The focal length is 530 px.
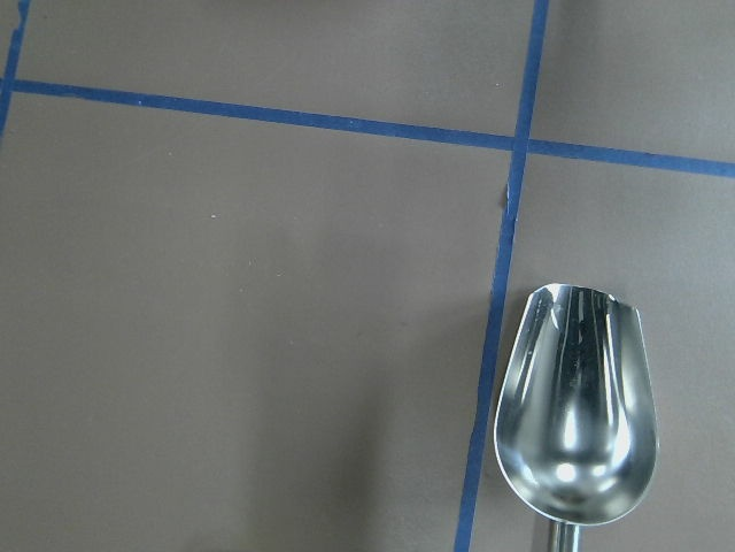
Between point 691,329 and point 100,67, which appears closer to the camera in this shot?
point 691,329

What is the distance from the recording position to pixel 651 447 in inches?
13.11

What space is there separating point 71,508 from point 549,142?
17.20 inches

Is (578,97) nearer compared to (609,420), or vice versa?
(609,420)

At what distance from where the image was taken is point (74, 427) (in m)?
0.393

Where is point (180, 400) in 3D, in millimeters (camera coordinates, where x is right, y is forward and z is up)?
(-137, 387, -92)

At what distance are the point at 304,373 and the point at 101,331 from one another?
6.18 inches

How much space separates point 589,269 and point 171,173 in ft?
1.023

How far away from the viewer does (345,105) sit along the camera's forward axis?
391mm

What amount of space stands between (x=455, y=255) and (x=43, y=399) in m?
0.324

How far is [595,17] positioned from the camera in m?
0.379

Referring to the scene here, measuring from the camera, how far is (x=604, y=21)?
1.240ft

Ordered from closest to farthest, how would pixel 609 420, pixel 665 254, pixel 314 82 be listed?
pixel 609 420
pixel 665 254
pixel 314 82

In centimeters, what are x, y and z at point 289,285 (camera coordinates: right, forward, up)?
(-5.7, 38.6, -0.8)

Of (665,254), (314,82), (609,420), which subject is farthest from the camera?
(314,82)

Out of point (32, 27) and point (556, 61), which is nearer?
point (556, 61)

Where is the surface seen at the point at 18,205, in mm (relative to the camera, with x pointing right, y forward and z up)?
(-271, 410, 53)

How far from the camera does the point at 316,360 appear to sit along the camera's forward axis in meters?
0.380

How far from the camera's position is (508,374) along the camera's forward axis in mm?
349

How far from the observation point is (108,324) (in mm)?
396

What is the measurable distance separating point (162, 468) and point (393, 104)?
0.314 m

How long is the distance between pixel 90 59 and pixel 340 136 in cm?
20.9

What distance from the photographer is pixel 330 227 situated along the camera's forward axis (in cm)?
38.6
